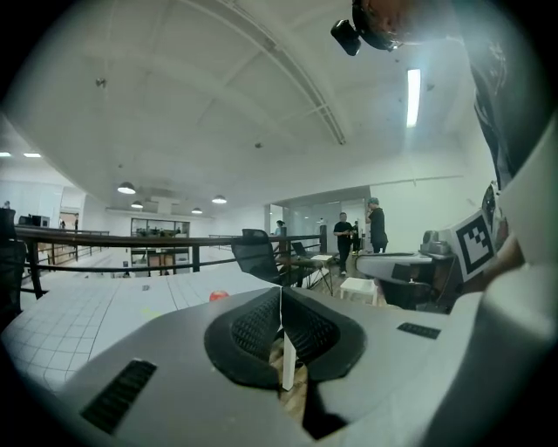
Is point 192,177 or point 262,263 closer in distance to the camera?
point 262,263

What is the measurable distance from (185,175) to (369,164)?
6.159 metres

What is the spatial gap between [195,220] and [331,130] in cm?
622.3

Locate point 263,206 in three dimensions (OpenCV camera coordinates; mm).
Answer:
(-558, -581, 4765)

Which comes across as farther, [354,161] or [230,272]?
[354,161]

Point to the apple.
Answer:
(218, 297)

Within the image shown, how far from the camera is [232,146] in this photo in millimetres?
3406

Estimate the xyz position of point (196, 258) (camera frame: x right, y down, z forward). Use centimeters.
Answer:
(-72.5, 32.2, 102.7)

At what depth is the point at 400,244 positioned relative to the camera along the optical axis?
2.281 metres

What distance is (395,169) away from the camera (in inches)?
91.79

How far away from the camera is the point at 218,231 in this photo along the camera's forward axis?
5.599 m

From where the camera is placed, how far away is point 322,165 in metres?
3.395

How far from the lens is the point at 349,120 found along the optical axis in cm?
230.3

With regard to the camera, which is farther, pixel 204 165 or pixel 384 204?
pixel 204 165

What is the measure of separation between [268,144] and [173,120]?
2.534 metres

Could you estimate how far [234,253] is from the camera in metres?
1.172

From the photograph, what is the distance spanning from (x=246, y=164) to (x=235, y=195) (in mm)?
1477

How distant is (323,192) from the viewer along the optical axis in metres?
3.446
